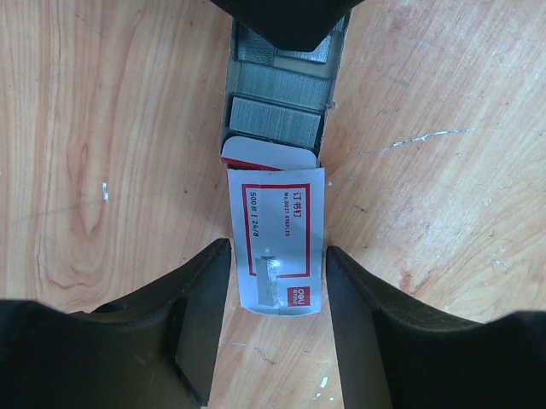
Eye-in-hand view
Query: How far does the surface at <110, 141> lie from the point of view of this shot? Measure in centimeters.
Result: 14.8 cm
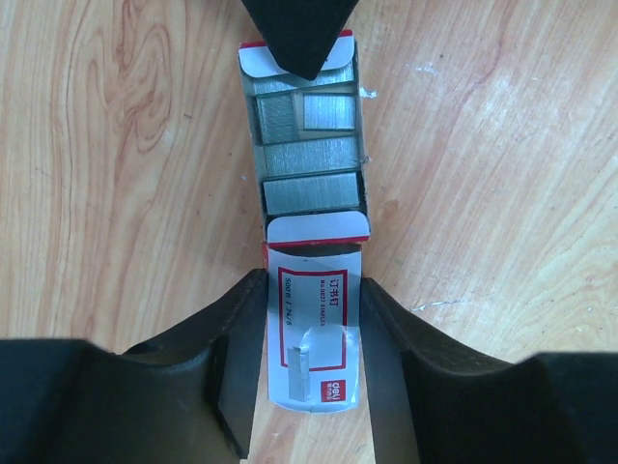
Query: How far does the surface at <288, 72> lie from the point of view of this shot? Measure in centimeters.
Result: 12.3 cm
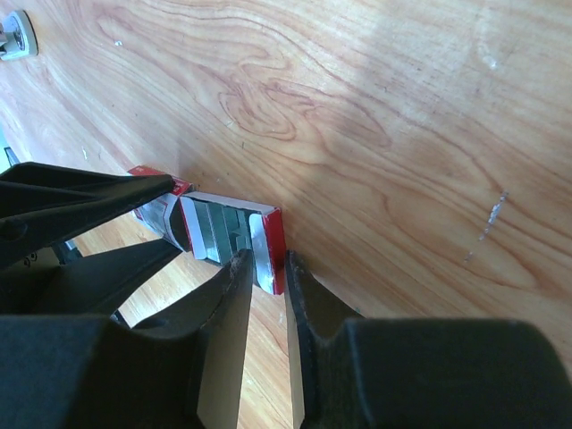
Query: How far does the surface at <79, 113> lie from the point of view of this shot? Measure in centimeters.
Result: 30.0 cm
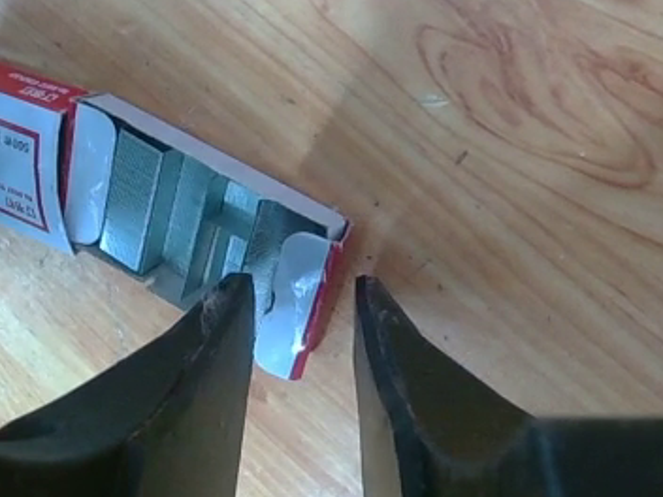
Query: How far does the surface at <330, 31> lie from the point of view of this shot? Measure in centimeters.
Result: 13.6 cm
